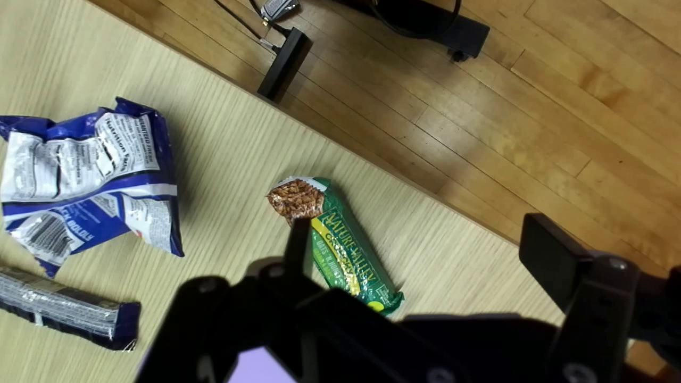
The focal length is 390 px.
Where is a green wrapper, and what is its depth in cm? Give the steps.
Pixel: (304, 197)
Edges: (289, 177), (387, 313)
Span in pixels = √((387 - 289)² + (313 - 177)²) = 168 px
True span ≈ 12.7 cm
Distance = focal length · true span / span in pixels = 390 · 12.7 / 168 = 29.5 cm
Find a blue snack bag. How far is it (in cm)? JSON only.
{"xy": [88, 189], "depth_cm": 27.7}
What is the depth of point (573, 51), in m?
0.922
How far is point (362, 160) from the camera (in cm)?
30.2
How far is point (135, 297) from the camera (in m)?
0.346
